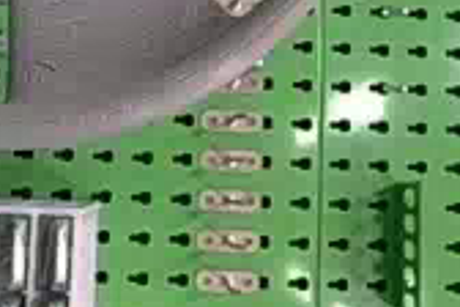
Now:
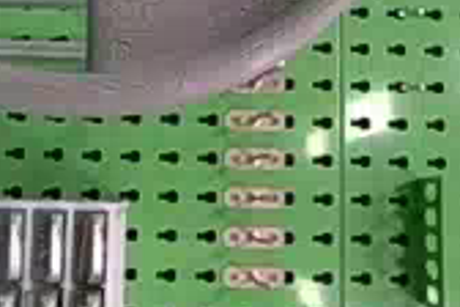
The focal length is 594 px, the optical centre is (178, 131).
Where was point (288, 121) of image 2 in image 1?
[266, 122]
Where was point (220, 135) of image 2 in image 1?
[195, 136]
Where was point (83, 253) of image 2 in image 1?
[47, 259]
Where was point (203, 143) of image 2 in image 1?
[179, 144]
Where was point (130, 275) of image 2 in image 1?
[100, 278]
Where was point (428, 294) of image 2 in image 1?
[405, 302]
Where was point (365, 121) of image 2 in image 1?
[345, 124]
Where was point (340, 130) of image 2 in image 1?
[319, 132]
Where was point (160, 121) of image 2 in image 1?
hidden
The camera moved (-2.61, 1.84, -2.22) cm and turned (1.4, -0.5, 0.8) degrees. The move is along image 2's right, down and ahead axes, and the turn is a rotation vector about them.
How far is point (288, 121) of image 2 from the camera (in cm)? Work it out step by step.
In image 1: (266, 122)
Lens distortion: small
Corrected for the turn = (266, 122) rotated by (-1.4, 0.5, -0.8) degrees = (271, 135)
Parallax in x = 271 - 288 = -17 px
Pixels from centre = 271 - 178 = 93 px
Depth = (focal length * move right - pixels from centre * move ahead) / parallax = (594 * (-2.61) - 93 * (-2.22)) / (-17) = (-1550.34 - (-206.46)) / (-17) = -1343.88 / (-17) = 79.1 cm
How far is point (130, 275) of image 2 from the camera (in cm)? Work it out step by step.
In image 1: (100, 278)
Lens distortion: small
Corrected for the turn = (100, 278) rotated by (-1.4, 0.5, -0.8) degrees = (107, 294)
Parallax in x = 107 - 130 = -23 px
Pixels from centre = 107 - 178 = -71 px
Depth = (focal length * move right - pixels from centre * move ahead) / parallax = (594 * (-2.61) - (-71) * (-2.22)) / (-23) = (-1550.34 - 157.62) / (-23) = -1707.96 / (-23) = 74.3 cm
